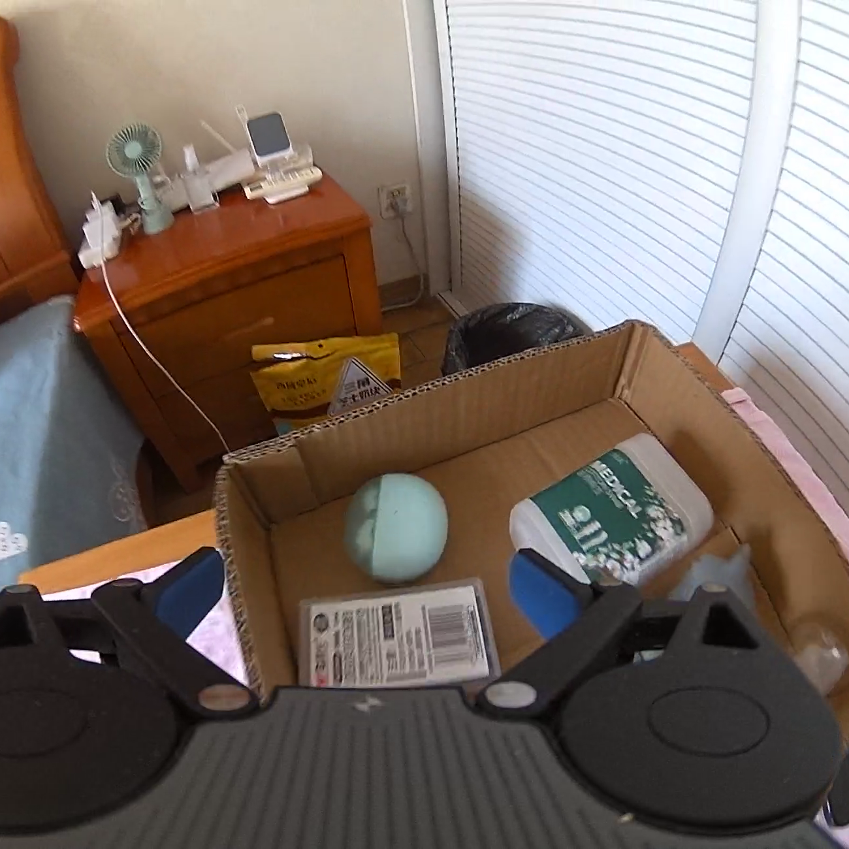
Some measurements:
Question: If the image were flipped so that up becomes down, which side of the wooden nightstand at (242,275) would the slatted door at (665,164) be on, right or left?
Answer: Right.

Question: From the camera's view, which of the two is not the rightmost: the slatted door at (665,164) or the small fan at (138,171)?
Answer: The small fan.

